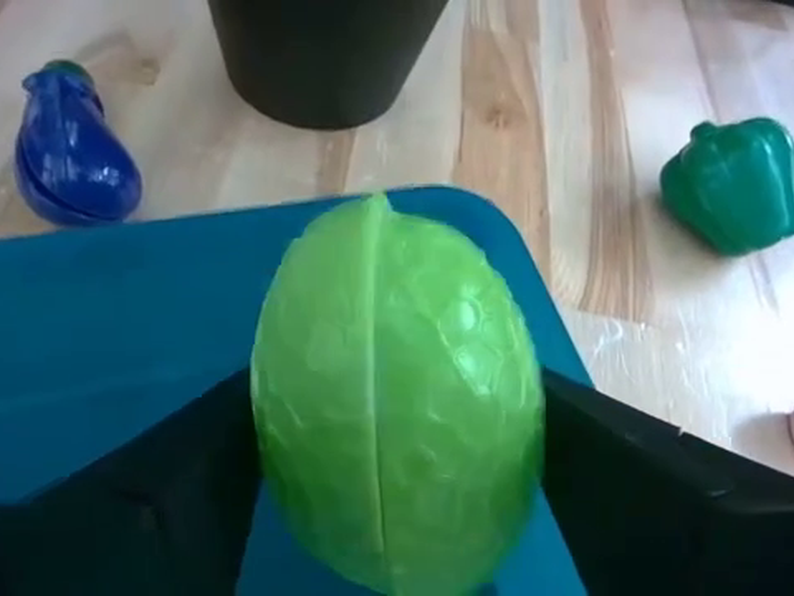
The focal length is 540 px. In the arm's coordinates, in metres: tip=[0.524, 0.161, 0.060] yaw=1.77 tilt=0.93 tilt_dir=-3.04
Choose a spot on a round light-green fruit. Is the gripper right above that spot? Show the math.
Round light-green fruit: at (394, 398)
Spot straight below the gripper: (408, 389)
Gap right in the picture ≈ -0.010 m
Gap up in the picture ≈ -0.015 m
Picture right, in the arm's axes = (cos(yaw), sin(yaw)) = (cos(1.77), sin(1.77)) = (-0.198, 0.980)
Picture up, in the arm's axes = (-sin(yaw), cos(yaw)) = (-0.980, -0.198)
Move = gap right · picture right + gap up · picture up = -0.010 · (-0.198, 0.980) + (-0.015) · (-0.980, -0.198) = (0.017, -0.007) m
New position = tip + move = (0.524, 0.161) + (0.017, -0.007) = (0.541, 0.154) m
Distance to move = √(0.017² + (-0.007)²) = 0.018 m
Lined up (within 0.02 m)? 0.018 < 0.02, so yes
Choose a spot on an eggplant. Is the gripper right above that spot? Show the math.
Eggplant: at (76, 153)
Spot straight below the gripper: (408, 389)
Gap right in the picture ≈ -0.097 m
Gap up in the picture ≈ 0.087 m
Picture right, in the arm's axes = (cos(yaw), sin(yaw)) = (cos(1.77), sin(1.77)) = (-0.198, 0.980)
Picture up, in the arm's axes = (-sin(yaw), cos(yaw)) = (-0.980, -0.198)
Move = gap right · picture right + gap up · picture up = -0.097 · (-0.198, 0.980) + 0.087 · (-0.980, -0.198) = (-0.066, -0.112) m
New position = tip + move = (0.524, 0.161) + (-0.066, -0.112) = (0.458, 0.049) m
Distance to move = √((-0.066)² + (-0.112)²) = 0.130 m
Lined up (within 0.02 m)? 0.130 ≥ 0.02, so no
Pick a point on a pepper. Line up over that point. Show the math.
Pepper: at (733, 182)
Spot straight below the gripper: (408, 389)
Gap right in the picture ≈ 0.140 m
Gap up in the picture ≈ 0.105 m
Picture right, in the arm's axes = (cos(yaw), sin(yaw)) = (cos(1.77), sin(1.77)) = (-0.198, 0.980)
Picture up, in the arm's axes = (-sin(yaw), cos(yaw)) = (-0.980, -0.198)
Move = gap right · picture right + gap up · picture up = 0.140 · (-0.198, 0.980) + 0.105 · (-0.980, -0.198) = (-0.131, 0.116) m
New position = tip + move = (0.524, 0.161) + (-0.131, 0.116) = (0.393, 0.277) m
Distance to move = √((-0.131)² + 0.116²) = 0.175 m
Already lined up (within 0.02 m)? 0.175 ≥ 0.02, so no
